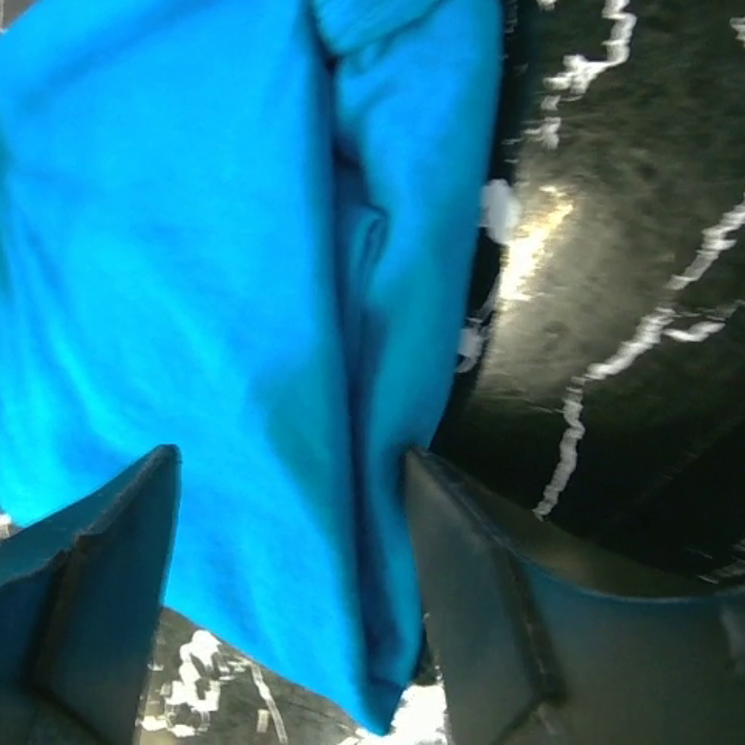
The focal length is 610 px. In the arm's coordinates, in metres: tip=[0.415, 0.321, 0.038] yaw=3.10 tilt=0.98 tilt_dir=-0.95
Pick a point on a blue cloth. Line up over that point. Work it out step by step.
Blue cloth: pixel (225, 190)
Where the gripper would land: (295, 456)
Error right in the picture ~ -0.022 m
Error up in the picture ~ 0.066 m
Picture right, in the arm's axes = (cos(yaw), sin(yaw)) = (cos(3.10), sin(3.10)) = (-0.999, 0.042)
Picture up, in the arm's axes = (-sin(yaw), cos(yaw)) = (-0.042, -0.999)
Move = error right * picture right + error up * picture up = -0.022 * (-0.999, 0.042) + 0.066 * (-0.042, -0.999) = (0.019, -0.067) m
Goal = tip + move = (0.415, 0.321) + (0.019, -0.067) = (0.434, 0.254) m
Length of the move = sqrt(0.019**2 + (-0.067)**2) = 0.070 m
Lined up already (within 0.02 m)? 0.070 >= 0.02, so no
